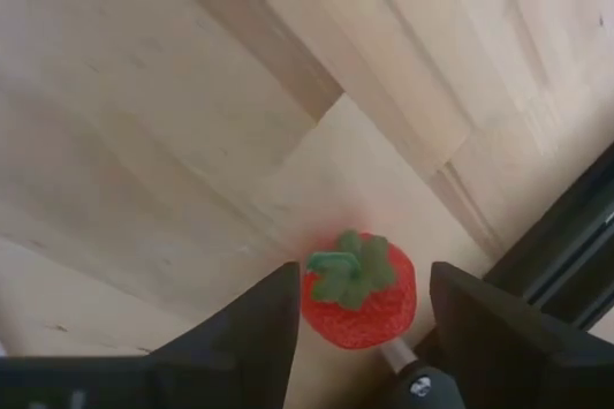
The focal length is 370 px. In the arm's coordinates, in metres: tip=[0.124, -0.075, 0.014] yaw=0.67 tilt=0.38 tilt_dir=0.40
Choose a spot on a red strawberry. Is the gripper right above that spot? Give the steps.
Red strawberry: pixel (361, 302)
Where the gripper would land: (363, 262)
Error right in the picture ≈ -0.003 m
Error up in the picture ≈ -0.010 m
Picture right, in the arm's axes = (cos(yaw), sin(yaw)) = (cos(0.67), sin(0.67)) = (0.784, 0.621)
Picture up, in the arm's axes = (-sin(yaw), cos(yaw)) = (-0.621, 0.784)
Move = error right × picture right + error up × picture up = -0.003 × (0.784, 0.621) + (-0.010) × (-0.621, 0.784) = (0.004, -0.010) m
Target = tip + move = (0.124, -0.075) + (0.004, -0.010) = (0.128, -0.085) m
Length of the move = √(0.004² + (-0.010)²) = 0.011 m
Lined up (within 0.02 m)? 0.011 < 0.02, so yes
